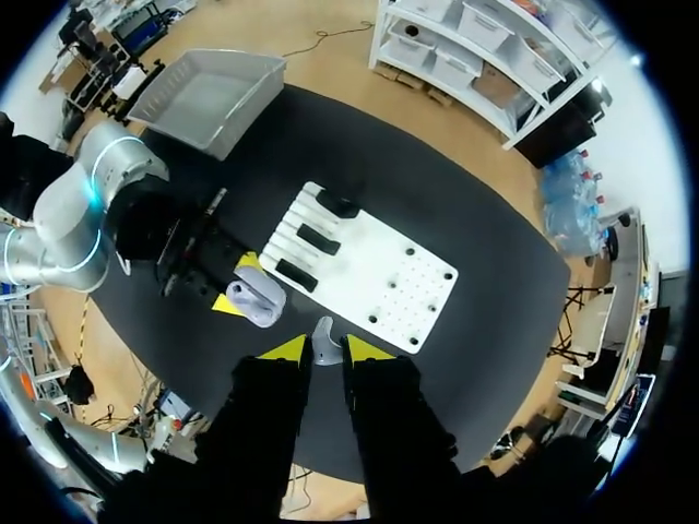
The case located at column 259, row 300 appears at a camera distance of 18 centimeters.
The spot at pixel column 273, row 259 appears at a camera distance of 35 centimeters.
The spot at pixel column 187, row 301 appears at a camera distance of 34 centimeters.
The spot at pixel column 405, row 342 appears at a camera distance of 34 centimeters.
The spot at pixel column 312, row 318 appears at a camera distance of 35 centimeters.
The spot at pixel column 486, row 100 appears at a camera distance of 107 centimeters.
